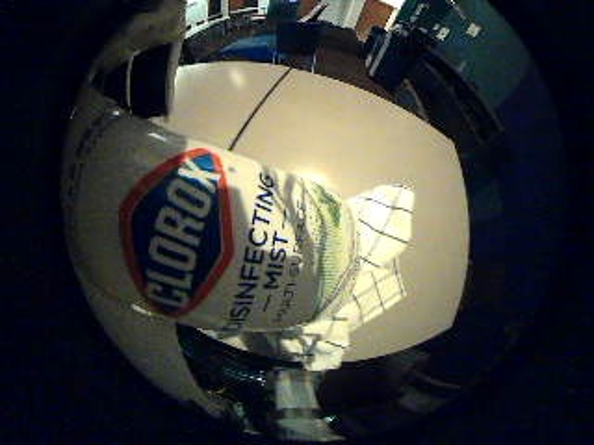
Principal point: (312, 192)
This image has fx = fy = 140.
Depth to the surface at (x=273, y=95), please. Use millimeters. Leave out the unit. 375
Depth to the surface at (x=208, y=119), please. Use millimeters. Leave out the unit. 305
Depth to the surface at (x=227, y=76), please. Use millimeters. Leave out the unit. 386
Depth to the surface at (x=333, y=169), please. Use millimeters. Leave out the unit. 314
Depth to the surface at (x=377, y=156), please. Use millimeters. Leave out the unit. 354
Depth to the surface at (x=349, y=121), please. Use millimeters. Leave out the unit. 384
Estimate the distance from the camera to the surface at (x=433, y=262). Use millimeters. Leave out the unit. 274
